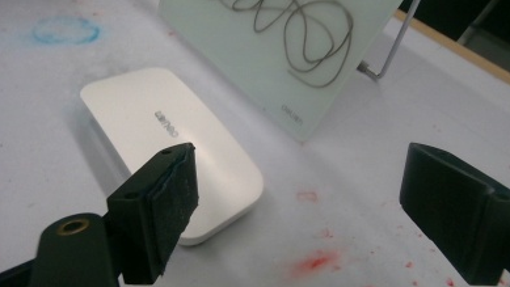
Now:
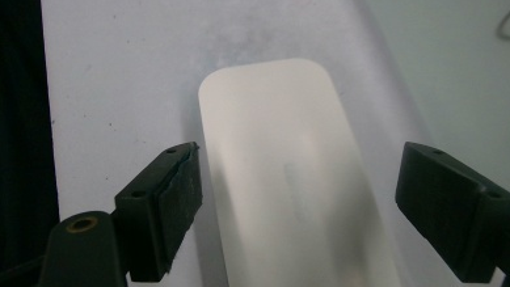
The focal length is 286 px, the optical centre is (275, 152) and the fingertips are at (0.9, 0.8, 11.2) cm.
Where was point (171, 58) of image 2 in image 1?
[47, 94]
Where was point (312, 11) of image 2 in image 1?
[153, 51]
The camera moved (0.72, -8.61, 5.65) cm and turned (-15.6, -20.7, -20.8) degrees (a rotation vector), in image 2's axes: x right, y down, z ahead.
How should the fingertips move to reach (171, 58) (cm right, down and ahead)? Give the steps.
Match in image 1: (47, 94)
Lens distortion: small
With the camera's turn undone = (47, 94) rotated by (15.6, 20.7, 20.8) degrees = (209, -32)
Disparity in y = -32 − 58 = -90 px
Pixels from centre = -32 − 152 = -184 px
Depth = (focal length × move down − pixels from centre × move ahead) / disparity = (286 × (-8.61) − (-184) × 5.65) / (-90) = (-2462.46 − (-1039.6)) / (-90) = -1422.86 / (-90) = 15.8 cm
Right of the camera = (x − centre x) × depth / focal length = (171 − 275) × 15.8 / 286 = -5.7 cm
Down from the camera = (y − centre y) × depth / focal length = (58 − 152) × 15.8 / 286 = -5.2 cm
From the fingertips = (right, down, depth) − fingertips = (-5.7, -5.2, 15.8) − (0.9, 0.8, 11.2) = (-6.6, -6.0, 4.6) cm
Between the fingers? no
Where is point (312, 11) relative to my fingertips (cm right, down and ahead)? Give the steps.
Match in image 1: (153, 51)
Lens distortion: small
With the camera's turn undone = (153, 51) rotated by (15.6, 20.7, 20.8) degrees = (313, -61)
Disparity in y = -61 − 11 = -72 px
Pixels from centre = -61 − 152 = -213 px
Depth = (focal length × move down − pixels from centre × move ahead) / disparity = (286 × (-8.61) − (-213) × 5.65) / (-72) = (-2462.46 − (-1203.45)) / (-72) = -1259.01 / (-72) = 17.5 cm
Right of the camera ≈ 2.3 cm
Down from the camera ≈ -8.8 cm
From the fingertips = (right, down, depth) − fingertips = (2.3, -8.8, 17.5) − (0.9, 0.8, 11.2) = (1.4, -9.6, 6.3) cm
Between the fingers? no
